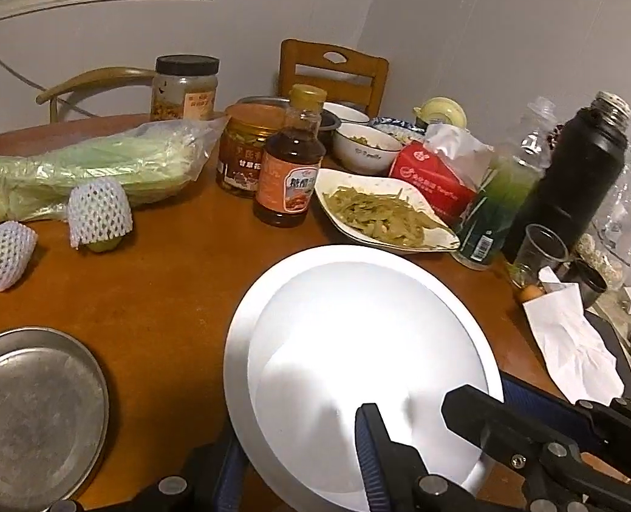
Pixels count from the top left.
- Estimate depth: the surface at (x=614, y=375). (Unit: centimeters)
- 31 cm
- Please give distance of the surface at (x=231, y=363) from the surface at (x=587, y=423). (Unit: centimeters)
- 13 cm
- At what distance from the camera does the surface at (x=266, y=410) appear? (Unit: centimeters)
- 13 cm
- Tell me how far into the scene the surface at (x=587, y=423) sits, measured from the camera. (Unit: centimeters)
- 10 cm
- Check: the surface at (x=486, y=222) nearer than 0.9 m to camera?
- Yes
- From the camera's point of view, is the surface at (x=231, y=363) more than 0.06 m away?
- Yes
